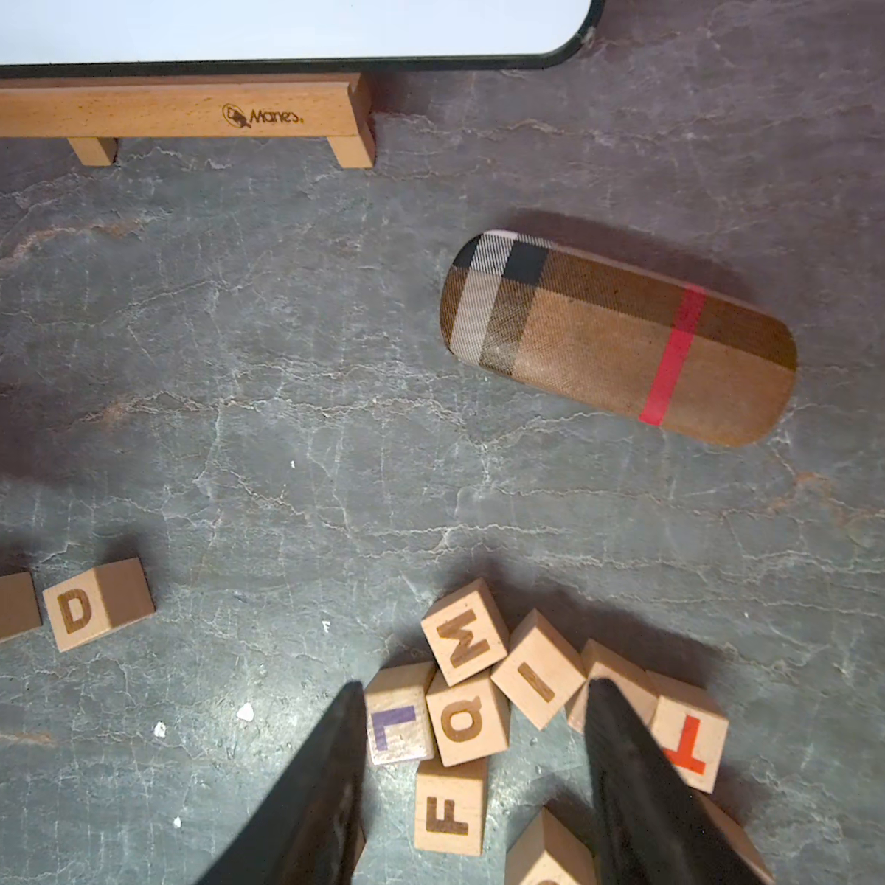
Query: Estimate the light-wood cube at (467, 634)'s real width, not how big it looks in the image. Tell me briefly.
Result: It's about 1.3 inches across.
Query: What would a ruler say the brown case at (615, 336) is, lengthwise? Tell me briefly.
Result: About 6.3 inches, I think.
